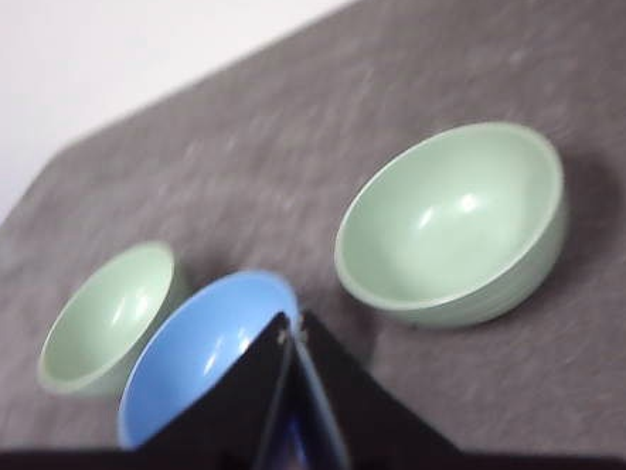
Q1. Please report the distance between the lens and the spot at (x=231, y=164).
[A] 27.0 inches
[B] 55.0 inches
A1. A

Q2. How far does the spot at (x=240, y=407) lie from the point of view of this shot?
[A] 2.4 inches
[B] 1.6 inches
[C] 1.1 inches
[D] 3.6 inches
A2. D

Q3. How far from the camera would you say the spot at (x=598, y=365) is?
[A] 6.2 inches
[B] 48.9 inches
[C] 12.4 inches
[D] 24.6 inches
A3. C

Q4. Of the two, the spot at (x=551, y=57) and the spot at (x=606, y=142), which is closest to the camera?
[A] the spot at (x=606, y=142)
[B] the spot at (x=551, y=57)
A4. A

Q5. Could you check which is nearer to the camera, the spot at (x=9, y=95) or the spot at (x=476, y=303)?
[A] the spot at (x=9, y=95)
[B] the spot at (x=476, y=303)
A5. B

